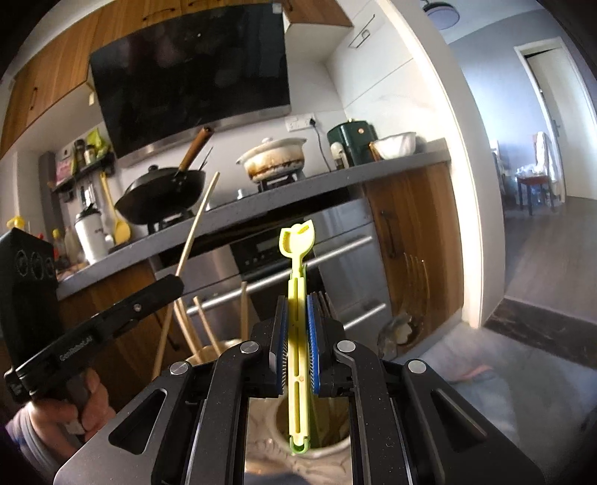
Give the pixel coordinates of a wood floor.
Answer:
(545,246)

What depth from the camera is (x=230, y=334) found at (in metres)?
0.54

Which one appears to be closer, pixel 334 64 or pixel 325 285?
pixel 325 285

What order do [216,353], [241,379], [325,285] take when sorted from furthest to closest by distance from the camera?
[325,285]
[216,353]
[241,379]

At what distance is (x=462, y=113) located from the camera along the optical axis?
59.8 centimetres

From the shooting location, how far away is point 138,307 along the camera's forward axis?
11.9 cm

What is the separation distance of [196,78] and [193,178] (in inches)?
21.85

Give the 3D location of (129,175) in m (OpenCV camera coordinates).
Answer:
(-0.837, -0.349, 0.867)

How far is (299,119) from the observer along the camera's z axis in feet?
3.57

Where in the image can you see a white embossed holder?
(325, 459)

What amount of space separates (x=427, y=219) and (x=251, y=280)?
0.61 metres

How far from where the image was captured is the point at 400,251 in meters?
0.68

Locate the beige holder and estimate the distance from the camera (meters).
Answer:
(209, 353), 0.192 meters

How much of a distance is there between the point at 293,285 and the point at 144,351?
23.14 inches

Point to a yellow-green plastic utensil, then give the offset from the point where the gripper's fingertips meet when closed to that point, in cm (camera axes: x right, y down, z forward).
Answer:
(297,261), offset (-0.2, -2.7, 1.1)

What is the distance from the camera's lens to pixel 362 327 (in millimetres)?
650

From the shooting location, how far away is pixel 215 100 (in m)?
0.86

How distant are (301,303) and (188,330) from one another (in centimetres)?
14.0

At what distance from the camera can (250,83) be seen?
2.832ft

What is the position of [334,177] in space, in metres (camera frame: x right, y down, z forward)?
(0.088, -0.172, 0.551)

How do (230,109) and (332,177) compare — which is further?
(230,109)
